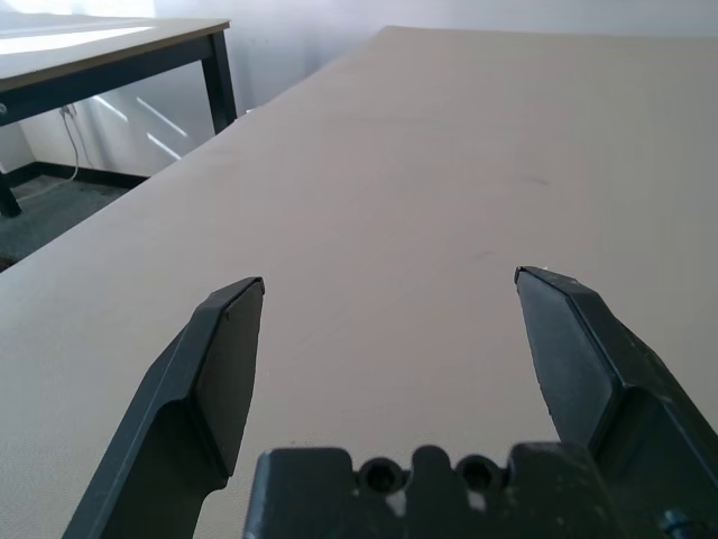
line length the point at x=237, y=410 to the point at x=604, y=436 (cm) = 7.3
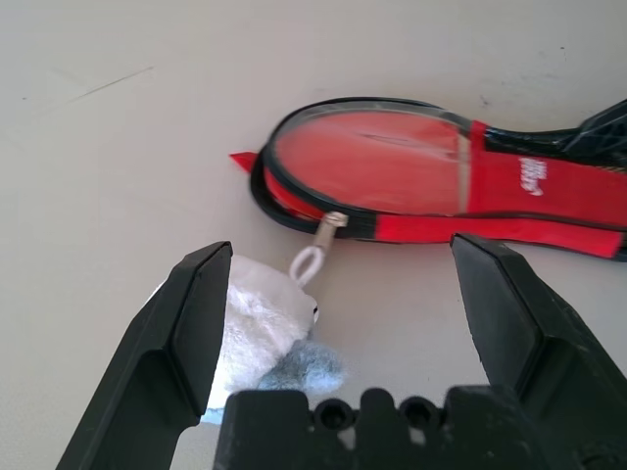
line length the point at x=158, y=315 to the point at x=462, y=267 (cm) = 8.5
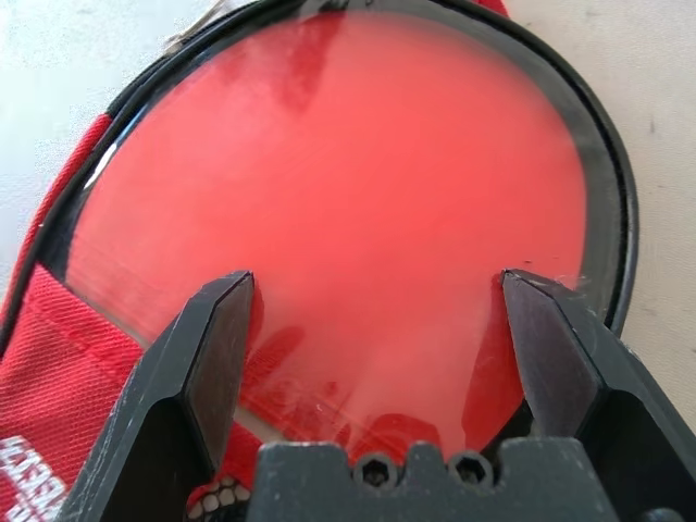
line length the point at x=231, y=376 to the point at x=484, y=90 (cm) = 12.2
